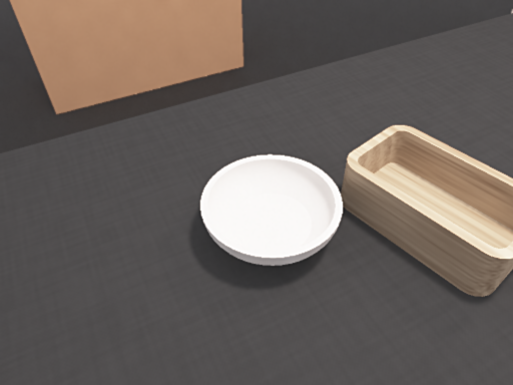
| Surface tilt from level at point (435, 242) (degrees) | 90° |
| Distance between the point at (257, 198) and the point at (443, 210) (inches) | 6 inches |
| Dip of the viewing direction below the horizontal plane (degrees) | 45° |
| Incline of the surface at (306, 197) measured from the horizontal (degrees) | 39° |
